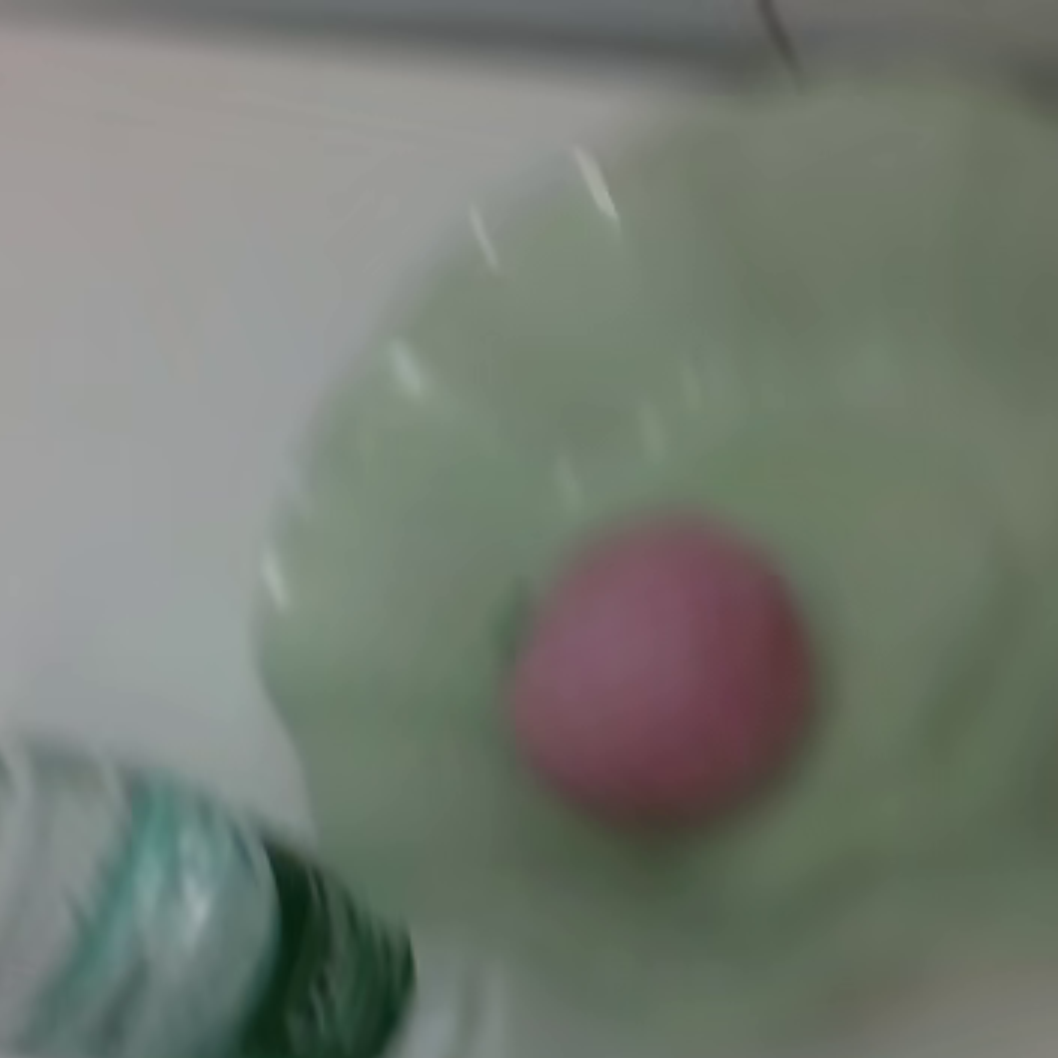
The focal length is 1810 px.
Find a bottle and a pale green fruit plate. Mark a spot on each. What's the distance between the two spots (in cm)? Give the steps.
Bottle: pixel (67, 906), depth ≈ 29.9 cm
Pale green fruit plate: pixel (891, 328), depth ≈ 40.0 cm
Offset in the image plane ≈ 19.4 cm
Depth offset = 40.0 - 29.9 = 10.1 cm
Distance = √(offset in the image plane² + depth offset²) = √(19.4² + 10.1²) = 21.9 cm
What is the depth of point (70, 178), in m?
0.556
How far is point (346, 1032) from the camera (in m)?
0.359
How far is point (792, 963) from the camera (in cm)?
36.6
